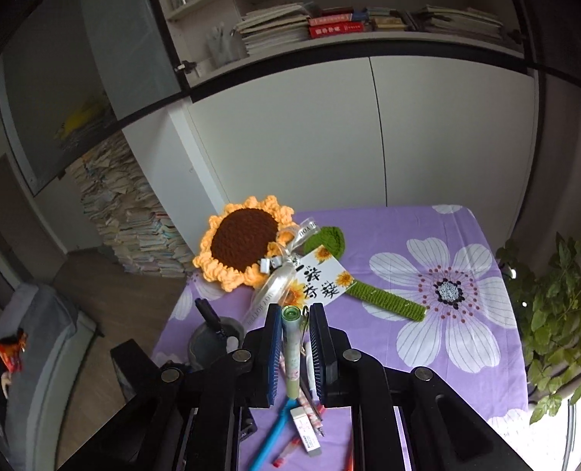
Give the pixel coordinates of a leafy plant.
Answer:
(564, 324)

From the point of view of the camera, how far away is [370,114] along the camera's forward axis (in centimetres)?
52.8

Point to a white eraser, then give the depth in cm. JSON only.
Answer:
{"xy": [306, 431], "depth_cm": 19.2}

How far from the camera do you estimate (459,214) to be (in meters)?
0.397

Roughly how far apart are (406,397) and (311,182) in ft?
2.243

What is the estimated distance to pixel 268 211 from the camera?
0.469m

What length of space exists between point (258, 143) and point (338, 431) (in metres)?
0.685

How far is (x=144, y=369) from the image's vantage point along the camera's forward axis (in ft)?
0.451

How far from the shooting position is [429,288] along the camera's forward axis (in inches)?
12.01

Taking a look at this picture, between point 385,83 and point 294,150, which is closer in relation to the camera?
point 385,83

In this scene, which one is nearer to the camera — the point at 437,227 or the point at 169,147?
the point at 437,227

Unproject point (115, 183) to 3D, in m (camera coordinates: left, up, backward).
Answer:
(0.856, 0.267, -0.911)

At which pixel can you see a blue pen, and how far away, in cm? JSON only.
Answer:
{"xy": [268, 443], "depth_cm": 19.5}

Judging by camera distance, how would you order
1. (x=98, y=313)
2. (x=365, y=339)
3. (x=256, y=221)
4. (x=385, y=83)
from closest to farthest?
1. (x=365, y=339)
2. (x=256, y=221)
3. (x=385, y=83)
4. (x=98, y=313)

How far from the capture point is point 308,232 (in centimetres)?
39.8

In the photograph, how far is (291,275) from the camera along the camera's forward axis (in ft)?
1.097

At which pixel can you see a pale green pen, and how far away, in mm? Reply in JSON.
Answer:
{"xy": [291, 351], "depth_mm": 118}

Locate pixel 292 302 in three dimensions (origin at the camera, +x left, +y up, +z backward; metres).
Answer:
(-0.003, -0.096, -0.331)

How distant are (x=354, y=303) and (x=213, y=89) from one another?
2.156ft

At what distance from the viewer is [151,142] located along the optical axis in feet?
2.044

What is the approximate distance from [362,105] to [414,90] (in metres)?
0.147
